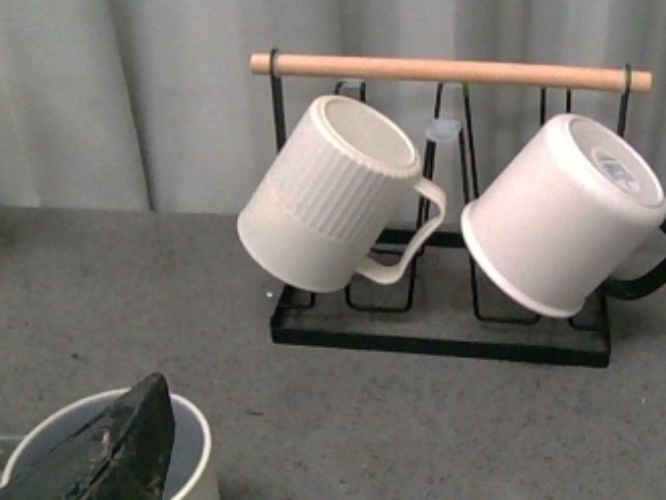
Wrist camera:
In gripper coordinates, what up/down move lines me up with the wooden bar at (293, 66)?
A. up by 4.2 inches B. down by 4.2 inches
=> B
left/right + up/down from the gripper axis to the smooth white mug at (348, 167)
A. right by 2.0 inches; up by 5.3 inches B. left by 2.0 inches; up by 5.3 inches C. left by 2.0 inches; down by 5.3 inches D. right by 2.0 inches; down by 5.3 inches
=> C
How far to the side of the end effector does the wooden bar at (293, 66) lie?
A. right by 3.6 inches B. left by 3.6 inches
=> B
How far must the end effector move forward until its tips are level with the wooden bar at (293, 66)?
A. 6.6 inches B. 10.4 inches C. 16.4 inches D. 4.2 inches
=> C
